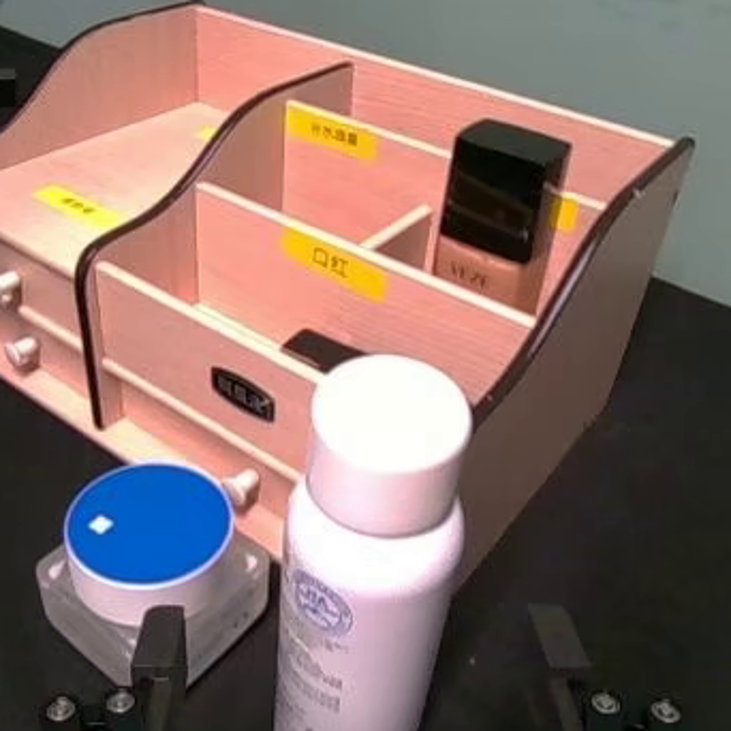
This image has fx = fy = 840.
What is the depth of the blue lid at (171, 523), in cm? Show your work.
True span ≈ 5.3 cm
Edge pixels: (65, 523), (231, 523)
Span in the image = 231 − 65 = 166 px
Distance from the camera = focal length × true span ÷ span in the image = 840 × 5.3 ÷ 166 = 26.8 cm
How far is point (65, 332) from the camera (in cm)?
36.7
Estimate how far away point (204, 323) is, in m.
0.301
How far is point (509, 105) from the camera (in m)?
0.372
